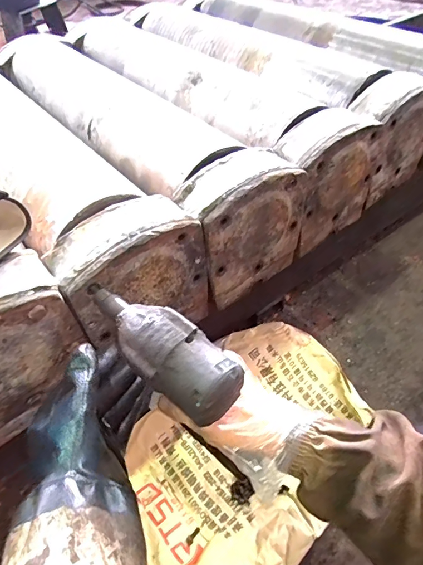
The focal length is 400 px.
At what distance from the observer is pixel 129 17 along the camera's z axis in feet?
3.110

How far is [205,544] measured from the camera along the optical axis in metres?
0.722

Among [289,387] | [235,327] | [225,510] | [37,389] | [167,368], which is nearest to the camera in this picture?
[167,368]

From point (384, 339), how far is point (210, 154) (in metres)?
0.767

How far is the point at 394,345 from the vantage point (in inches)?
40.82

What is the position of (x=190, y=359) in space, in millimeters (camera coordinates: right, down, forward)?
(-16, 59, 312)

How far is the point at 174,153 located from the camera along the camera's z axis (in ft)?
1.742

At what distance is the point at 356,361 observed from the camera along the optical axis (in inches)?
39.45

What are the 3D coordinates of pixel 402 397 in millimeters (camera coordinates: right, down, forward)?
(445, 268, 943)

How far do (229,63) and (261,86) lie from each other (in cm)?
11.4

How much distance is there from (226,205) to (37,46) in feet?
2.184

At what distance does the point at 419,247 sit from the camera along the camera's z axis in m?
1.262

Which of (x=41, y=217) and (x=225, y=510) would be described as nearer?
(x=41, y=217)

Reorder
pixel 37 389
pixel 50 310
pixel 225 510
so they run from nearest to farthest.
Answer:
pixel 50 310 → pixel 37 389 → pixel 225 510

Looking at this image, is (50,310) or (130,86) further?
(130,86)

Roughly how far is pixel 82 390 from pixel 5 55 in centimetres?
81.9

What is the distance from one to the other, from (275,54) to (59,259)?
56.9 centimetres

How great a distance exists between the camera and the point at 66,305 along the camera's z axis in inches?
15.64

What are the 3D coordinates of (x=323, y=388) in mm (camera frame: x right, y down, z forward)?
(254, 240, 919)

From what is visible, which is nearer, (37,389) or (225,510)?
(37,389)

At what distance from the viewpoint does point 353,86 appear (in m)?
0.633

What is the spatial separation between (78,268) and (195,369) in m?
0.167

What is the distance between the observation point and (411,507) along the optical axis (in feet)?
1.015
